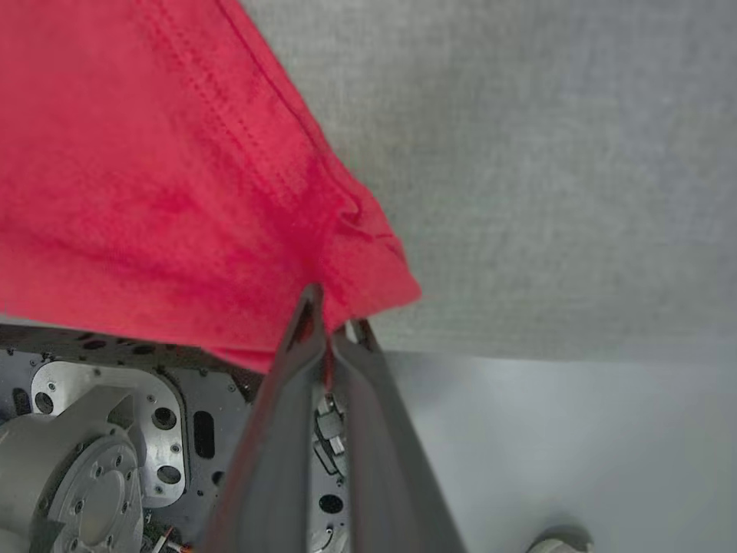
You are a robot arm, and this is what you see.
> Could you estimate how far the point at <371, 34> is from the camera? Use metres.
0.100 metres
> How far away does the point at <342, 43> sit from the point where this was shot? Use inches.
4.0 inches
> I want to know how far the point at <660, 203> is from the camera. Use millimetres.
114 millimetres
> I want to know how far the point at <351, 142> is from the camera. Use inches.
4.3 inches
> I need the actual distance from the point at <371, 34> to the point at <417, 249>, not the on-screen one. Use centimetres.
6.1 centimetres
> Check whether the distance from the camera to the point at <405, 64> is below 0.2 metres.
Yes
